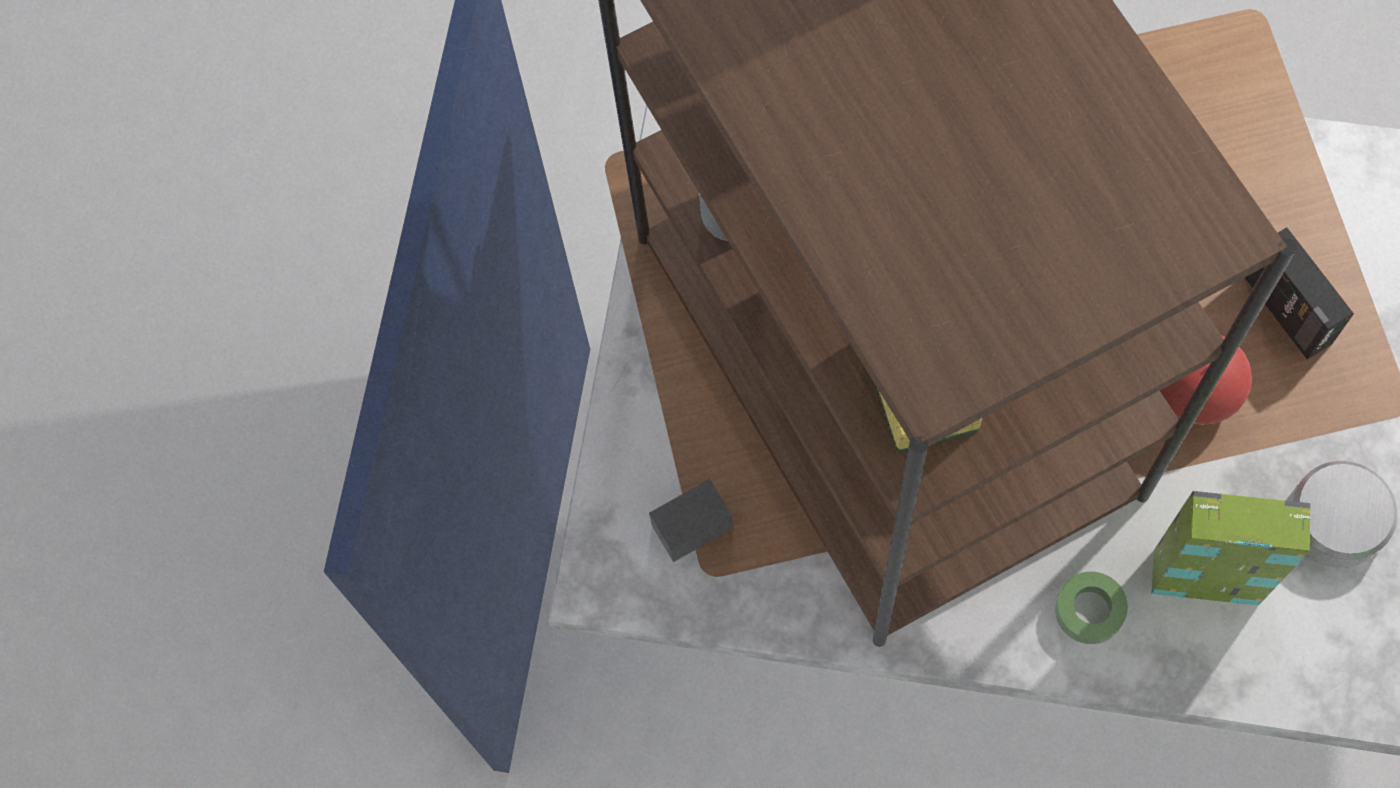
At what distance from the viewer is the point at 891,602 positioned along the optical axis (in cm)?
153.4

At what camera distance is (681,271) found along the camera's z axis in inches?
70.18

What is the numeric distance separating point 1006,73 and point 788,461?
53.5cm

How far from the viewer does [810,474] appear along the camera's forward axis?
5.626 ft

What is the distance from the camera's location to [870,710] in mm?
2568

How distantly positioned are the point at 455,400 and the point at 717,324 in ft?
1.005

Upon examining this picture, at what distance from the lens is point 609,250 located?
2.797 meters

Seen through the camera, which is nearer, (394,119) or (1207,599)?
(1207,599)

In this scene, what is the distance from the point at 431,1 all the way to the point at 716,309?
1.338 meters

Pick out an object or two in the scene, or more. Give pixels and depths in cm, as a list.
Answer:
- block (691, 520): 168.1 cm

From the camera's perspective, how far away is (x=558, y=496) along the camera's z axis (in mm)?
2648

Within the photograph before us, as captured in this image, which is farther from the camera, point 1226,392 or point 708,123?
point 1226,392

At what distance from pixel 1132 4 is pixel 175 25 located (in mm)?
1390

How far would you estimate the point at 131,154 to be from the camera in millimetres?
2877

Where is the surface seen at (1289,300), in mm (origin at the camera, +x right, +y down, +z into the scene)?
(503, -80, 1718)

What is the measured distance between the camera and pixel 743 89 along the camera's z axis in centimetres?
127.0

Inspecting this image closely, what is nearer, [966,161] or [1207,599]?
[966,161]

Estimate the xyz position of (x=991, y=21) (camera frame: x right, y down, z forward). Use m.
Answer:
(0.185, -0.237, 1.279)
